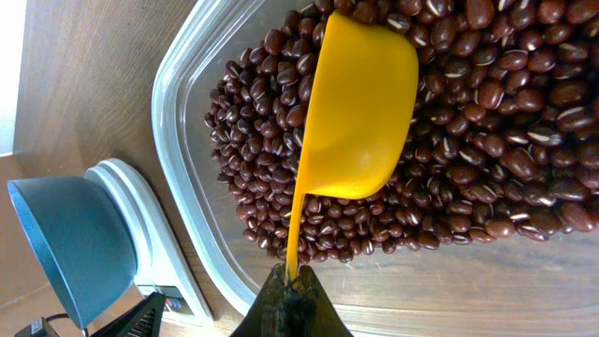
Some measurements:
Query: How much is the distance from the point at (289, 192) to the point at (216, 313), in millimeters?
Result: 268 mm
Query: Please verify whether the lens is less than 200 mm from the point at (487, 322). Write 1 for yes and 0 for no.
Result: 1
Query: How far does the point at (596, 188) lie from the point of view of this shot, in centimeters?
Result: 7 cm
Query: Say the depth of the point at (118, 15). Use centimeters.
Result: 28 cm
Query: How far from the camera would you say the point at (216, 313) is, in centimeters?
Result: 33 cm
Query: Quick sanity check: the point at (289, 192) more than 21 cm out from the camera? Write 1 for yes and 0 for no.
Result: 0
